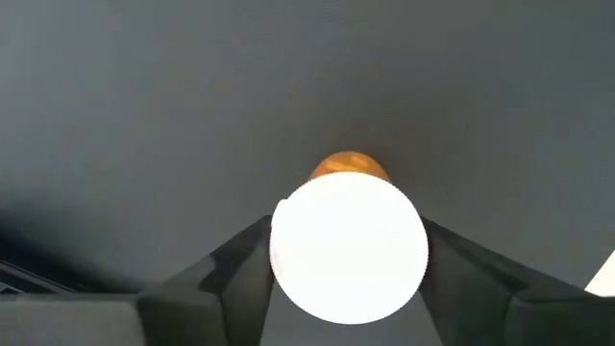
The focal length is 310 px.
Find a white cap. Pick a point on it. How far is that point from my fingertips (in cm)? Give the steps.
Where the fingertips would meet: pixel (338, 230), depth ~ 11.0 cm
White cap: pixel (349, 249), depth ~ 8.5 cm
Forward = object depth - fingertip depth = 8.5 - 11.0 = -2.5 cm
Right of the fingertips ~ 0.1 cm
Down from the fingertips ~ 0.1 cm
Distance = sqrt(forward**2 + right**2 + down**2) = sqrt((-2.5)**2 + 0.1**2 + 0.1**2) = 2.5 cm
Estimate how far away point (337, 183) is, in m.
0.082
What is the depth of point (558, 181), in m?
0.138
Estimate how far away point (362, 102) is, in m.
0.138
